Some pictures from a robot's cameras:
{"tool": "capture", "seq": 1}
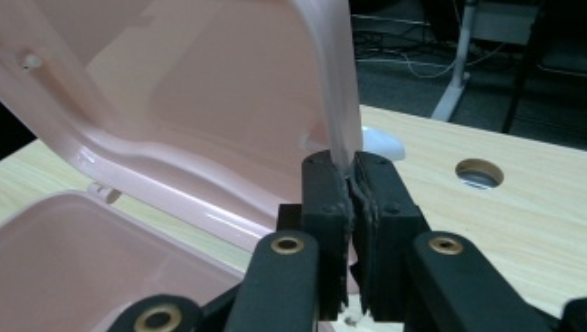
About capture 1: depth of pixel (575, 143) 134.1cm
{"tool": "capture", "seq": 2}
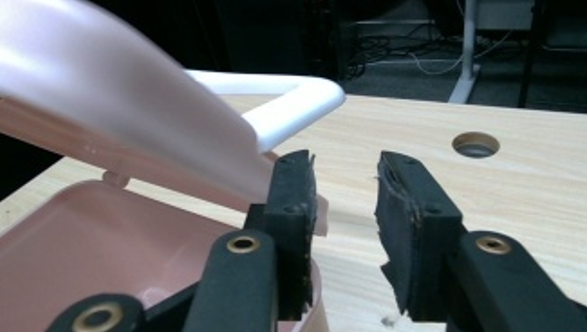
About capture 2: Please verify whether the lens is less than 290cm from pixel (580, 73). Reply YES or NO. YES
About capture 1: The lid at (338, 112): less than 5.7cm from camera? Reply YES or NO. NO
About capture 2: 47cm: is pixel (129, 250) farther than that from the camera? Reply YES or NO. NO
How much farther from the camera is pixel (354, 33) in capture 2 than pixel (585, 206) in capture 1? 170.9cm
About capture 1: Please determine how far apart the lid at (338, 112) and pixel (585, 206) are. 39.3cm
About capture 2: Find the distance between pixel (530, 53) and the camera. 107.1cm
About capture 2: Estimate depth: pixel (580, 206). 33.7cm
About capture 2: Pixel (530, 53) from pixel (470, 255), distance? 123.8cm
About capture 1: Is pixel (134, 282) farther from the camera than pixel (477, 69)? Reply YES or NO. NO
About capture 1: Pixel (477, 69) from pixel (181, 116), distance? 187.9cm
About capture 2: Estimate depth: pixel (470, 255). 6.6cm
